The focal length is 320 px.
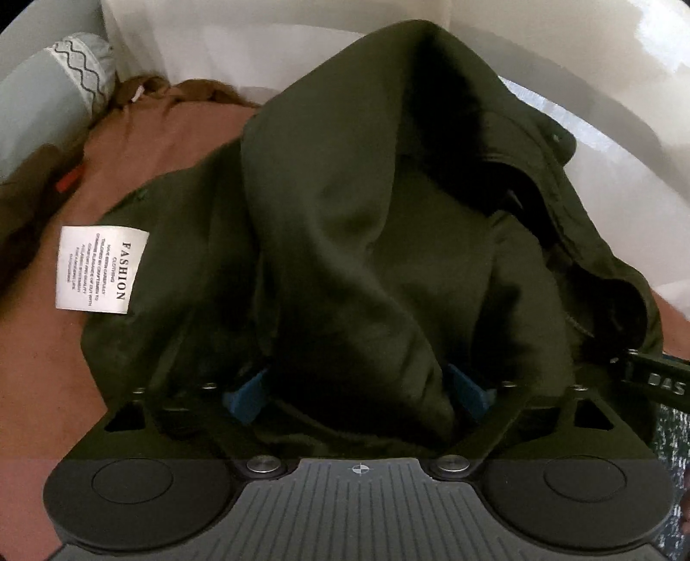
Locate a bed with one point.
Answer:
[39,371]

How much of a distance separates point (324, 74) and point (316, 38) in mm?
215

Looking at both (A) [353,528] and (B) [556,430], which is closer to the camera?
(A) [353,528]

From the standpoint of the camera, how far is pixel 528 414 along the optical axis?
7.9 cm

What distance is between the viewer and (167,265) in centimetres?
11.1

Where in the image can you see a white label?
[101,268]

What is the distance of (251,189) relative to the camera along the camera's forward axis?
10.3 cm

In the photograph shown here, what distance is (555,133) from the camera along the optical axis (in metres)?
0.214

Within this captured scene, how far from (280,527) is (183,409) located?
5.2 centimetres

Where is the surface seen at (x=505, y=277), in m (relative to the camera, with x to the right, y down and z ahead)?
(0.064, -0.008, 0.131)

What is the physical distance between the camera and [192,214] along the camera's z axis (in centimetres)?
12.0

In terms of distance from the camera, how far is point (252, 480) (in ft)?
0.181

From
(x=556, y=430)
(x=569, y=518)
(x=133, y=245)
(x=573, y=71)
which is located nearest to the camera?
(x=569, y=518)

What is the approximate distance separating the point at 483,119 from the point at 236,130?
0.243 metres

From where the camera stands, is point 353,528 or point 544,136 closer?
point 353,528

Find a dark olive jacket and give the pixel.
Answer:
[367,216]

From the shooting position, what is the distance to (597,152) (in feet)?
0.724

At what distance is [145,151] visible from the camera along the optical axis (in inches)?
10.07

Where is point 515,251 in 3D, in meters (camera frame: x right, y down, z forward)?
(0.075, -0.021, 0.141)

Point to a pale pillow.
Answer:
(52, 91)

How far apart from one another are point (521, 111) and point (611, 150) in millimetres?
124
